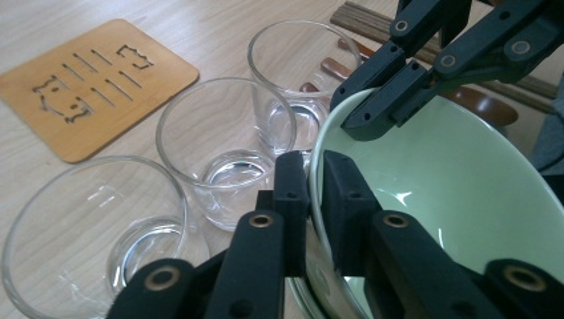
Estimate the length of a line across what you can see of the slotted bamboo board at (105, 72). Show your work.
Actual size: about 14.2 cm
Edges: (30, 126), (152, 39)
Size in the image = sqrt((152 - 30)^2 + (126 - 39)^2) = 150 px
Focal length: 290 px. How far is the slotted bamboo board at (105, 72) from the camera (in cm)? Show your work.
Depth = focal length * actual size / size in the image = 290 * 14.2 / 150 = 27.5 cm
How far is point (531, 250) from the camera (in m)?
0.117
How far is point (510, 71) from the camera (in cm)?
10.7
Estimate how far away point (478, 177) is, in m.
0.146
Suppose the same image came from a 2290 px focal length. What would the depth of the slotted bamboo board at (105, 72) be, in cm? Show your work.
Depth = focal length * actual size / size in the image = 2290 * 14.2 / 150 = 216.8 cm
